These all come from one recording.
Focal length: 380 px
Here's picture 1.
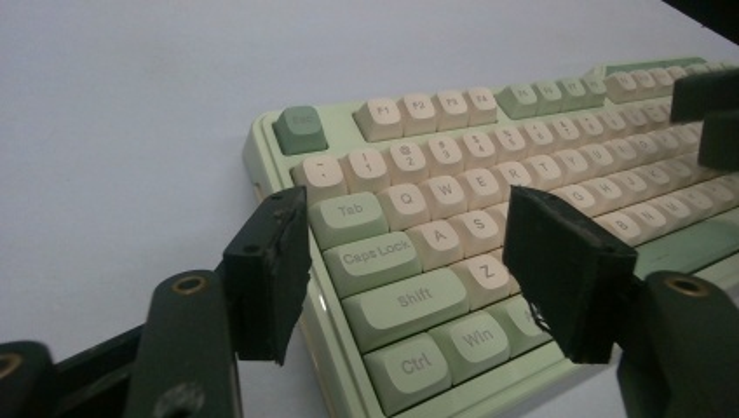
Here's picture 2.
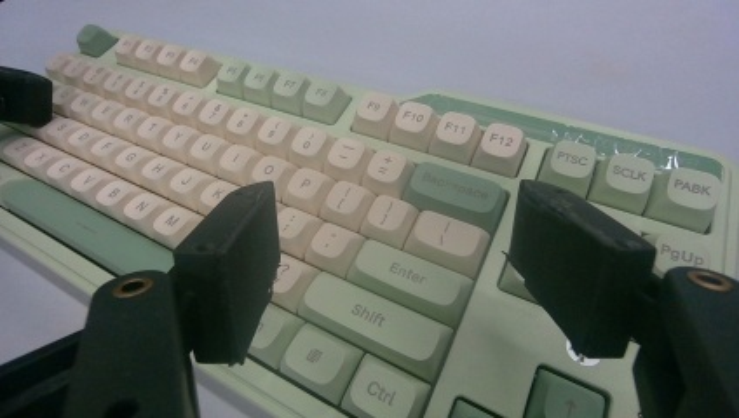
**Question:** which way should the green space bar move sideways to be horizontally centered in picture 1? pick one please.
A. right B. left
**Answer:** B

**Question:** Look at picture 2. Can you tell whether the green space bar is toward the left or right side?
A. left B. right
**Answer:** A

